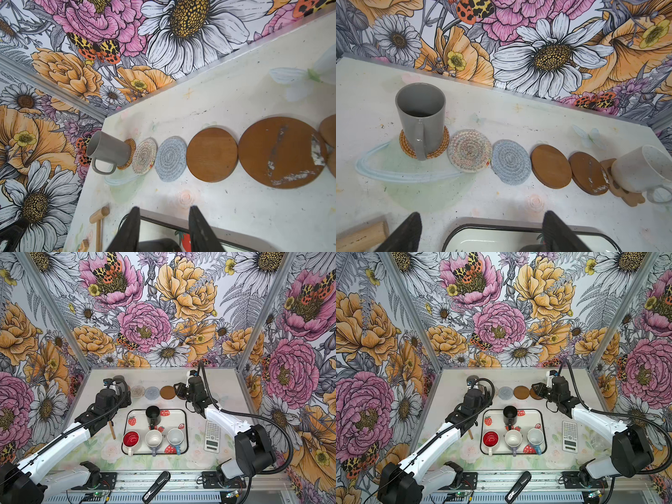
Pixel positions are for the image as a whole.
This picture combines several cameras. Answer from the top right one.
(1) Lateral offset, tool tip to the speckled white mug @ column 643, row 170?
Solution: right 36.7 centimeters
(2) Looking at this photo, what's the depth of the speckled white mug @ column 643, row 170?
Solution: 35.2 centimeters
